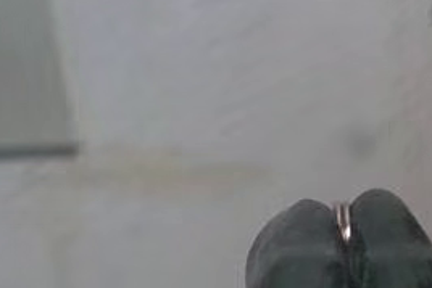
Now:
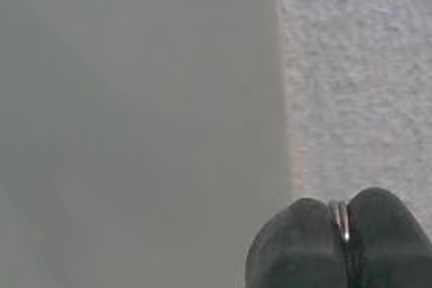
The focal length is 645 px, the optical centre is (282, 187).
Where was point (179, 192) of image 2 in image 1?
[66, 82]
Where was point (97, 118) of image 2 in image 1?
[35, 55]
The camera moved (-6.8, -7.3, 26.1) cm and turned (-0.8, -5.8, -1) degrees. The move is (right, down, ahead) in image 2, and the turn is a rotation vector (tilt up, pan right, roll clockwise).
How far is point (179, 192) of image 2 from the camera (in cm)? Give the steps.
Same point in image 1: (66, 82)
Lens distortion: small
With the camera's turn undone = (66, 82) rotated by (0.8, 5.8, 1) degrees = (138, 73)
Shift in y = 73 - 192 = -119 px
Pixels from centre = 73 - 187 = -114 px
Depth = (focal length * move down - pixels from centre * move ahead) / shift = (645 * (-7.3) - (-114) * 26.1) / (-119) = (-4708.5 - (-2975.4)) / (-119) = -1733.1 / (-119) = 14.6 cm
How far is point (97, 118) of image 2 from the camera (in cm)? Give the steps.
Same point in image 1: (35, 55)
Lens distortion: small
With the camera's turn undone = (35, 55) rotated by (0.8, 5.8, 1) degrees = (109, 46)
Shift in y = 46 - 118 = -72 px
Pixels from centre = 46 - 187 = -141 px
Depth = (focal length * move down - pixels from centre * move ahead) / shift = (645 * (-7.3) - (-141) * 26.1) / (-72) = (-4708.5 - (-3680.1)) / (-72) = -1028.4 / (-72) = 14.3 cm
